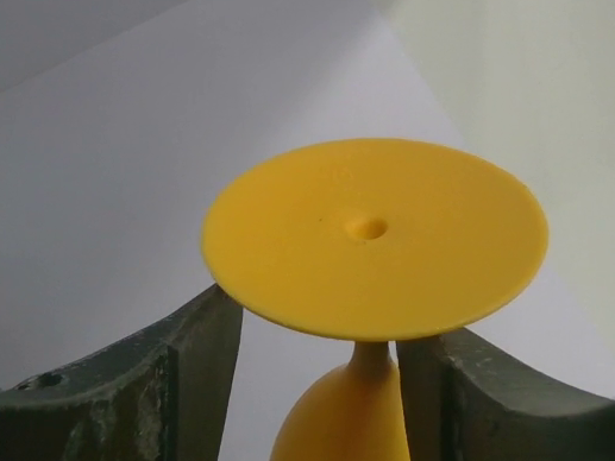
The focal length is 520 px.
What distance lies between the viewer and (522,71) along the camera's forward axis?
85.0 cm

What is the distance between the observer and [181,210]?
683mm

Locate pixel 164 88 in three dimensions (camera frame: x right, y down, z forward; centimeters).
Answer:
(-19.5, -19.5, 71.8)

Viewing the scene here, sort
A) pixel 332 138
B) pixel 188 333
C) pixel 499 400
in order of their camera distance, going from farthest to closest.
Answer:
pixel 332 138, pixel 188 333, pixel 499 400

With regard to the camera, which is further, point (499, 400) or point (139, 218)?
point (139, 218)

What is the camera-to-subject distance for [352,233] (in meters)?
0.104

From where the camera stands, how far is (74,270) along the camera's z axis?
664mm

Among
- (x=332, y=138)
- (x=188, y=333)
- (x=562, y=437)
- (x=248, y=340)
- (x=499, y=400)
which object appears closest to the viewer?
(x=562, y=437)

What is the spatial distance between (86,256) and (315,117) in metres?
0.353

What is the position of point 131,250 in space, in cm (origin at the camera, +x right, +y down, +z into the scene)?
(-22.4, 2.5, 67.1)

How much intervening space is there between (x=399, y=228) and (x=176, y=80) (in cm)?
68.2

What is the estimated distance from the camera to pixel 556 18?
0.873m

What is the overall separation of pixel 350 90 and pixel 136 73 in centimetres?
29.7

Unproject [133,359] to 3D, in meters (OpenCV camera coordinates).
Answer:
(-0.030, 0.022, 0.091)

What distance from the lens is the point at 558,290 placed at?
2.247 feet

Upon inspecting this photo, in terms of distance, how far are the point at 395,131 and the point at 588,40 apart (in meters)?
0.443

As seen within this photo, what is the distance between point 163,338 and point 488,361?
6.0cm

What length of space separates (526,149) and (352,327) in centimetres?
83.4

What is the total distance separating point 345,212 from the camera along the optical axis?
0.355ft

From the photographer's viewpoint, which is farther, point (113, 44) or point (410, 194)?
point (113, 44)

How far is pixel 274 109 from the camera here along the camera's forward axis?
71.6 cm

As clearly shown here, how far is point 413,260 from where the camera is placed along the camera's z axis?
3.68 inches

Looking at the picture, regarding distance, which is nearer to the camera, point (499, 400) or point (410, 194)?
point (499, 400)
